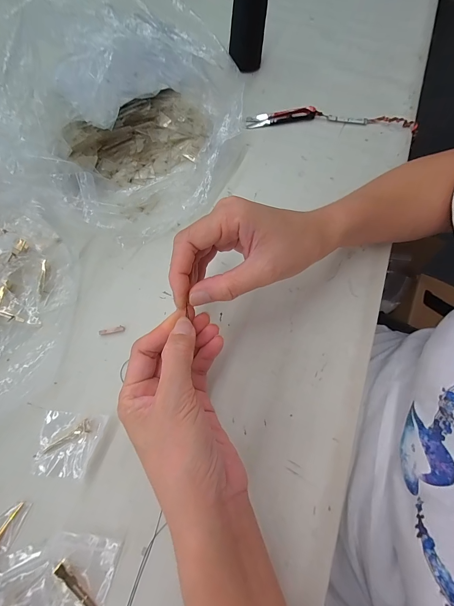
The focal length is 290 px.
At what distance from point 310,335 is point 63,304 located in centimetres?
25.6

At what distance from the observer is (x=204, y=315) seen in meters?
0.22

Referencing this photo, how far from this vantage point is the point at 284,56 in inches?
18.26

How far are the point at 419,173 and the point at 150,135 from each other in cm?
32.9

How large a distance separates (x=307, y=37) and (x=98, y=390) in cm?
64.2

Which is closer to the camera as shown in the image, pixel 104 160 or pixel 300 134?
pixel 104 160

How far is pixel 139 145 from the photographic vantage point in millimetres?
367

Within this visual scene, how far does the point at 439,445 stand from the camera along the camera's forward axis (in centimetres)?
22.9

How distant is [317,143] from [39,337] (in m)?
0.42

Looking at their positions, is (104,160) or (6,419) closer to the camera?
(6,419)

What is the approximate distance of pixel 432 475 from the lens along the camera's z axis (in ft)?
0.74

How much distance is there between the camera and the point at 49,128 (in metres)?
0.33

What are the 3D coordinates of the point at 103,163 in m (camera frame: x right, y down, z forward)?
(-0.164, -0.184, 0.358)

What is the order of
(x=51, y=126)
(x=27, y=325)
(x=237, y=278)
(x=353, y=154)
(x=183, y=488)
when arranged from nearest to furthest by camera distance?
(x=183, y=488)
(x=237, y=278)
(x=27, y=325)
(x=51, y=126)
(x=353, y=154)

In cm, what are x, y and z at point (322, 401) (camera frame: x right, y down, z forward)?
(8.6, 8.9, 27.1)

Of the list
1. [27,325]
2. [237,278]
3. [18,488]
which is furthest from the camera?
[27,325]

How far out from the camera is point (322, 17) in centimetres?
52.3

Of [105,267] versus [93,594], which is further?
[105,267]

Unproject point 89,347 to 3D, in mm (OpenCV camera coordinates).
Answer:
(-136, 43, 277)

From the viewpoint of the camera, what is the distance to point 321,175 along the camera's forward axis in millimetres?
376

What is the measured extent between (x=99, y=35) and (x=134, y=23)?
0.156 feet

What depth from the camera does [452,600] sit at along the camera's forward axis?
0.18m

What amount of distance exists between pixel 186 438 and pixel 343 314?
209mm
